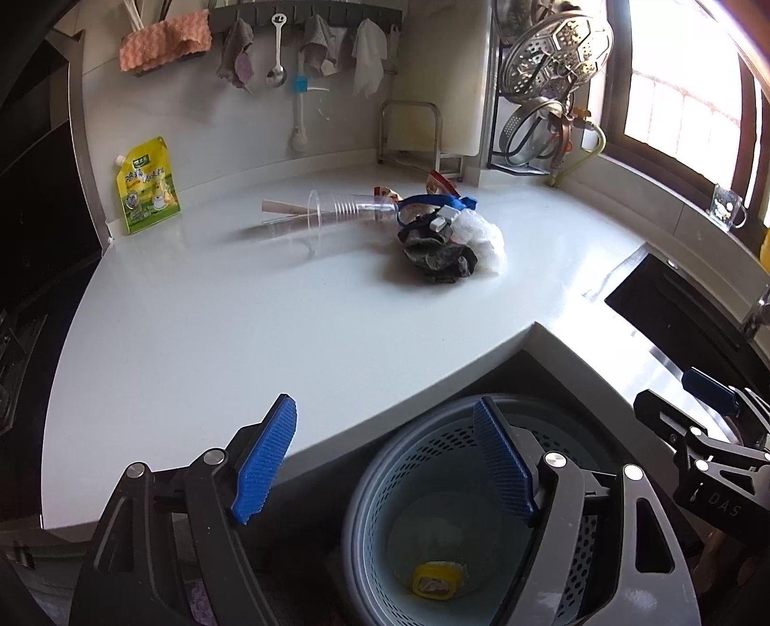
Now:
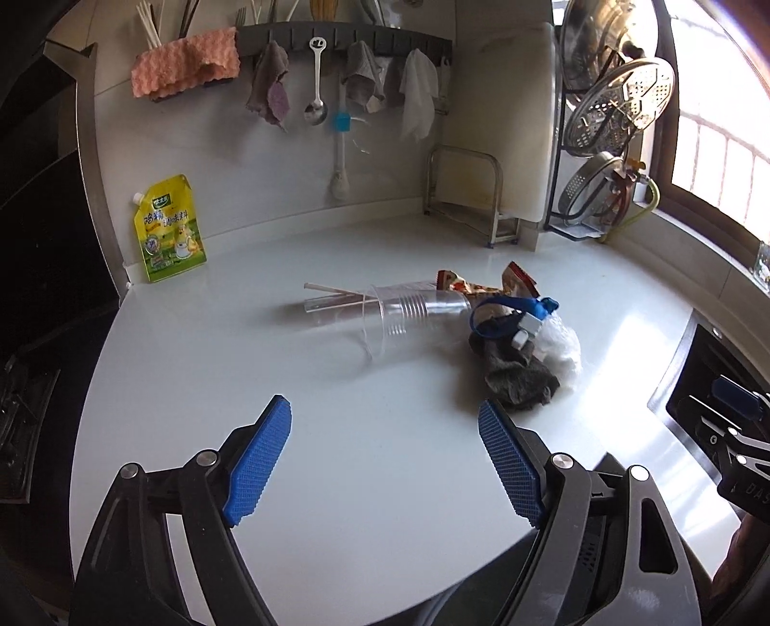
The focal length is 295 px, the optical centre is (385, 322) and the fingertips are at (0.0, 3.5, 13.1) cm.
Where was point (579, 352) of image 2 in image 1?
[502, 242]
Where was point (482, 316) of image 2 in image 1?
[409, 215]
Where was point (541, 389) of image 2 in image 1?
[456, 257]
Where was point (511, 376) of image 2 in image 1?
[431, 252]
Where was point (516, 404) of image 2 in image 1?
[434, 271]
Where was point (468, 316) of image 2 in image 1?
[395, 213]
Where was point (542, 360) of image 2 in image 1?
[461, 243]
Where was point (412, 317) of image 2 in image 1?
[347, 215]
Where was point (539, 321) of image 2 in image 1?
[456, 211]
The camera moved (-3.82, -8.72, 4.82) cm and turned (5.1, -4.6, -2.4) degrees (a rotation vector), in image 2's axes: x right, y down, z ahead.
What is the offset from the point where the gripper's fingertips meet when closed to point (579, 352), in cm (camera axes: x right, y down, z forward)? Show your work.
Same point in image 1: (502, 242)
Lens distortion: too large to triangulate
Estimated depth ≈ 24.6 cm
Right of the camera ≈ 19.3 cm
Down from the camera ≈ 3.0 cm
Offset = (right, down, depth) - fingertips = (19.3, 3.0, 24.6) - (0.0, 3.5, 13.1) = (19.3, -0.5, 11.5) cm
Between the fingers? no
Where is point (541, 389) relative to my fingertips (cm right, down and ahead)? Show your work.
Same point in image 1: (456, 257)
Lens distortion: too large to triangulate
Estimated depth ≈ 21.3 cm
Right of the camera ≈ 12.8 cm
Down from the camera ≈ 5.5 cm
Offset = (right, down, depth) - fingertips = (12.8, 5.5, 21.3) - (0.0, 3.5, 13.1) = (12.8, 2.0, 8.2) cm
Between the fingers? no
